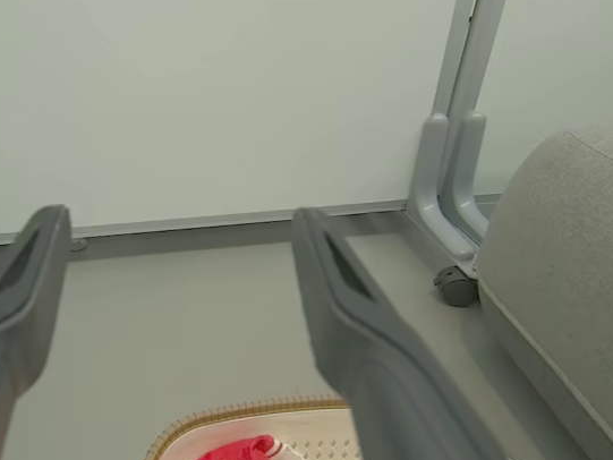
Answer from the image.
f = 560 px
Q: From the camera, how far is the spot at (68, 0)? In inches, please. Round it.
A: 25
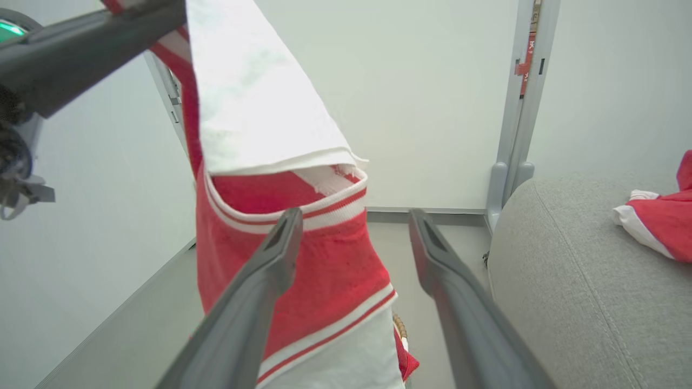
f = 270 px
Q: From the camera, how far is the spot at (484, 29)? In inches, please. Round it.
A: 24
